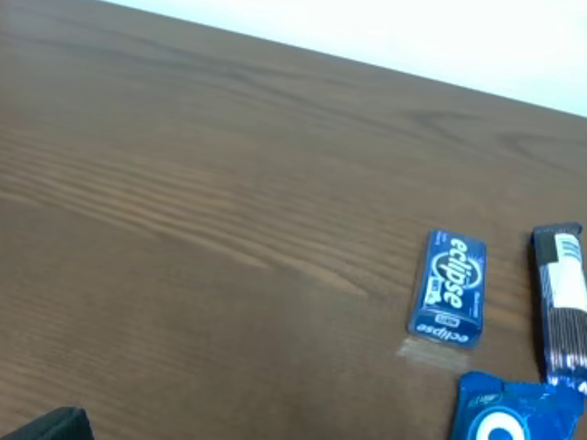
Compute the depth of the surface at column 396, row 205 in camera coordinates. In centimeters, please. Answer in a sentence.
Along the camera's viewing axis, the surface at column 396, row 205 is 39.6 centimetres out.

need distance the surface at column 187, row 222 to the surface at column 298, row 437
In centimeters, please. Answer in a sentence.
Taking depth into account, the surface at column 187, row 222 and the surface at column 298, row 437 are 16.7 centimetres apart.

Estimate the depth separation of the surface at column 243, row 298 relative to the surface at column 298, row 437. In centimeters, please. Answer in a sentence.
The depth of the surface at column 243, row 298 exceeds that of the surface at column 298, row 437 by 6.5 centimetres.

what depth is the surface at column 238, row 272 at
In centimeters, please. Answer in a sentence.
Seen from the camera, the surface at column 238, row 272 lies at a depth of 32.8 centimetres.

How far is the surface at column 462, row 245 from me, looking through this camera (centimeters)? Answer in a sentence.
From the viewpoint of this photo, the surface at column 462, row 245 is 33.3 centimetres away.

